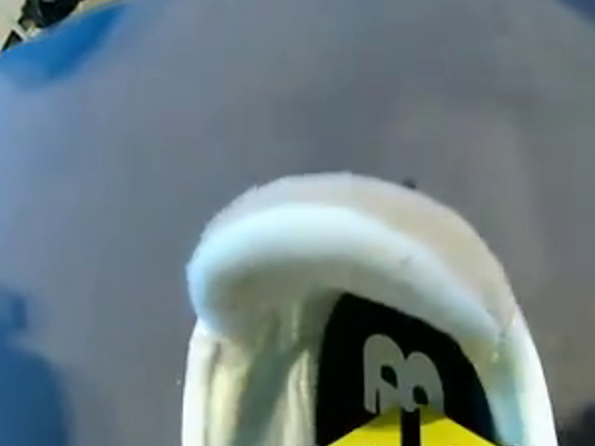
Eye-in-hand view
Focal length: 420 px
- Which is the more faraway one, the point at [94, 62] or the point at [170, 285]?
- the point at [94, 62]
- Out of the point at [182, 142] and the point at [440, 375], which one is the farther away?
- the point at [182, 142]
- At what distance from the camera does the point at [524, 20] appear? Round it.
- 0.19m
- How far is it from the point at [484, 18] over to the point at [94, 62]? Round it.
- 0.26m
